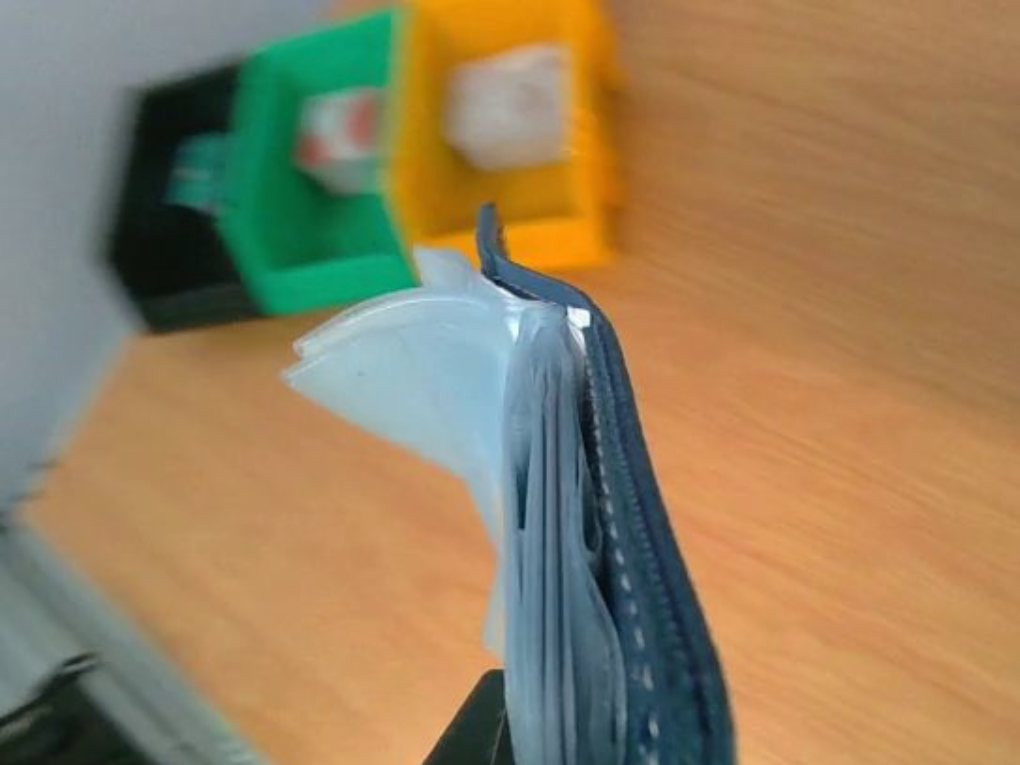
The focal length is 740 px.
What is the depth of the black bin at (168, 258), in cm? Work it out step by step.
Physical size ≈ 18.5 cm
Edge pixels: (167, 83), (187, 328)
Size in pixels = sqrt((187 - 167)^2 + (328 - 83)^2) = 246 px
Distance from the camera = focal length * physical size / size in pixels = 740 * 18.5 / 246 = 55.7 cm
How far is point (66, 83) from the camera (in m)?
0.551
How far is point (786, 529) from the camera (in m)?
0.378
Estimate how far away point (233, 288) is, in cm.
50.6
